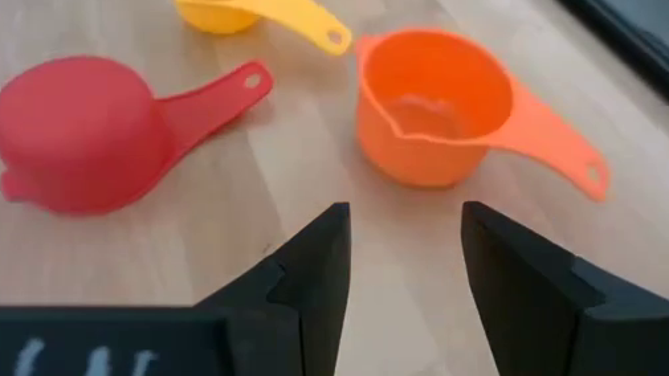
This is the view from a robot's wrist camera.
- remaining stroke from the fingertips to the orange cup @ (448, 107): 16.6 cm
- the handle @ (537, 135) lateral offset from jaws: right by 7.6 cm
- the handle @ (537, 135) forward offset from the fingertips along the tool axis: 10.6 cm
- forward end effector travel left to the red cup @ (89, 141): 8.1 cm
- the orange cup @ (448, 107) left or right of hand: right
